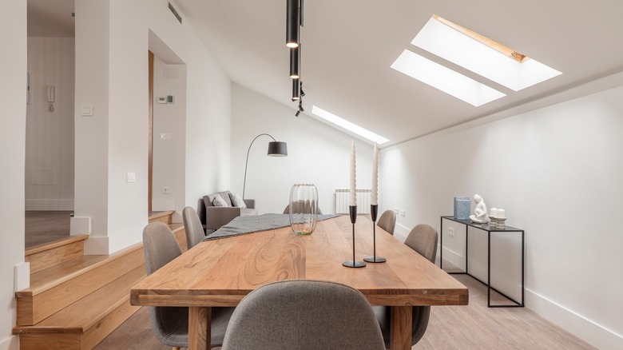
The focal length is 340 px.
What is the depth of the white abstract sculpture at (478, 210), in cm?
323.8
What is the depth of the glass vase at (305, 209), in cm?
180.3
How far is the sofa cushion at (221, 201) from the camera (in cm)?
575.0
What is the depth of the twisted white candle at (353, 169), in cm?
127.5
